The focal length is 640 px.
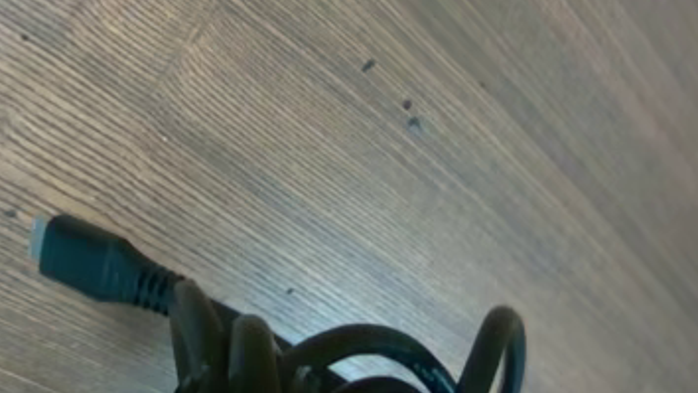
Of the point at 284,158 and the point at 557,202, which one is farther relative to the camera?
the point at 557,202

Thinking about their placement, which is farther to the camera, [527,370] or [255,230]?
[527,370]

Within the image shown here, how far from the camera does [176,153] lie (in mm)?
224

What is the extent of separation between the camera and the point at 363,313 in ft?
0.94

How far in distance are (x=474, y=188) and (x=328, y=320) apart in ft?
0.31

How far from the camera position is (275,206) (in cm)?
25.1

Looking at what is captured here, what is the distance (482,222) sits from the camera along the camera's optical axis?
319 mm

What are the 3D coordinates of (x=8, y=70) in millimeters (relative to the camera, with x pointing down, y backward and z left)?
(-40, -187, 107)

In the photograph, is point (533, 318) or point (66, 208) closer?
point (66, 208)

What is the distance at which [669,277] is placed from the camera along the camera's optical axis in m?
0.42

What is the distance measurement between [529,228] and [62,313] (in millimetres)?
230

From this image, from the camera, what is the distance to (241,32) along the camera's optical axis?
0.23 meters

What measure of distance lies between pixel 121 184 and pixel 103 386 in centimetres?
7.3

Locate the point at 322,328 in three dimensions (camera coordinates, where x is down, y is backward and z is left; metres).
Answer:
(0.056, -0.273, 0.012)

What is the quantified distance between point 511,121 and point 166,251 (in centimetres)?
18.0

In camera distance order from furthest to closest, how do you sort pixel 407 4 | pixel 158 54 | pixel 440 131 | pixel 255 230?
1. pixel 440 131
2. pixel 407 4
3. pixel 255 230
4. pixel 158 54

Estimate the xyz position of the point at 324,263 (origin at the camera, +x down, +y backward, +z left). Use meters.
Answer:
(0.028, -0.269, 0.011)

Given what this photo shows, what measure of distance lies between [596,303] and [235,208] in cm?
23.4

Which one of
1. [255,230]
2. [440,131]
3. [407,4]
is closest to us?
[255,230]

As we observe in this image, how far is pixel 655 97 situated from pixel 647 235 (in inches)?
3.12

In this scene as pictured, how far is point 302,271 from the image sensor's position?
0.863ft

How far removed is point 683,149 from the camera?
408 millimetres

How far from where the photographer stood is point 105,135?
0.682 feet
